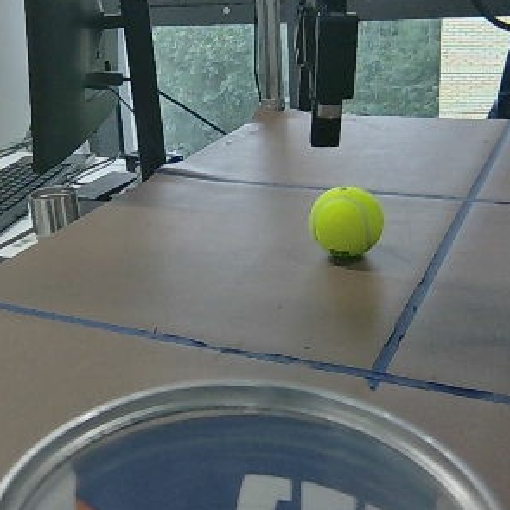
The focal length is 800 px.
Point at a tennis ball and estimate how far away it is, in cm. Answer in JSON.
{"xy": [346, 216], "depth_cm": 73.0}
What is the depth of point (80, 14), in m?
1.126
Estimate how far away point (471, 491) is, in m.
0.434
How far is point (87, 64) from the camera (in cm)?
116.4
